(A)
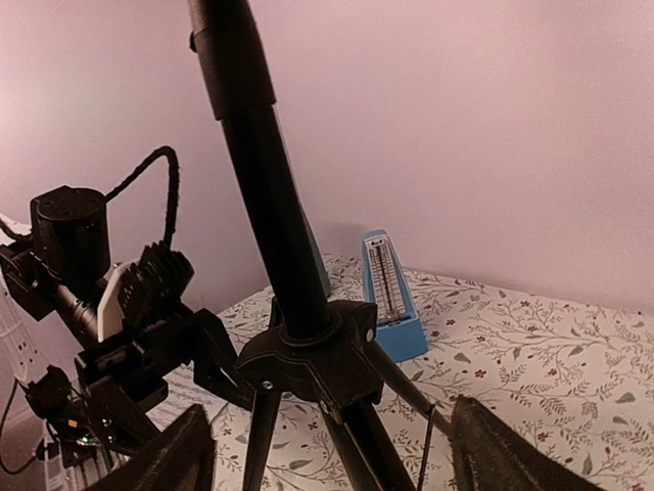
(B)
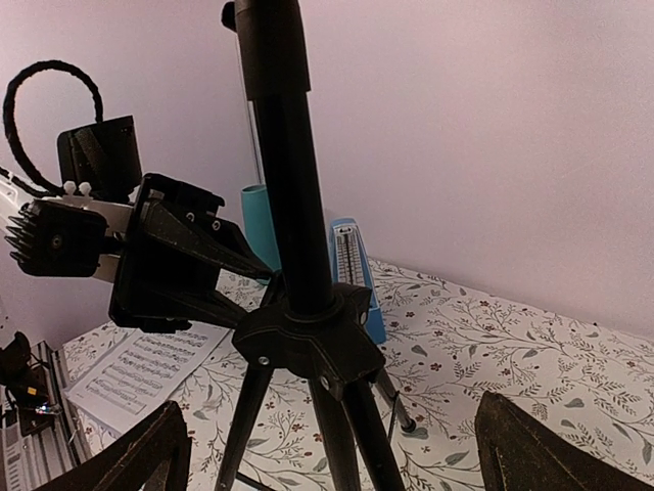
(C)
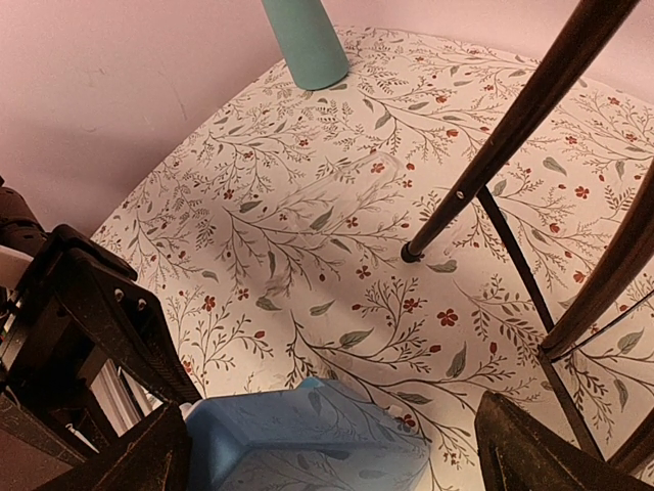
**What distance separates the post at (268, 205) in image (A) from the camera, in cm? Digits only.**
11.3

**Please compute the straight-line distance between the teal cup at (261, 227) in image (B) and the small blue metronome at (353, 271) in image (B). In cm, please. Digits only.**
27.2

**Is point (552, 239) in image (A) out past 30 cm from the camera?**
yes

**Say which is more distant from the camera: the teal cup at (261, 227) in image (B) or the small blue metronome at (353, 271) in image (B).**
teal cup

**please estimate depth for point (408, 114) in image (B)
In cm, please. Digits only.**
63.2

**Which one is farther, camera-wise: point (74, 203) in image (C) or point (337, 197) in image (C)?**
point (74, 203) in image (C)

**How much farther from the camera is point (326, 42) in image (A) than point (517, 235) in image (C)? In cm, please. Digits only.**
41.1

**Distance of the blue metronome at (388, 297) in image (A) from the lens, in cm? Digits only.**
51.3

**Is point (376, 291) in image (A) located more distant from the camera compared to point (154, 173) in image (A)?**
no

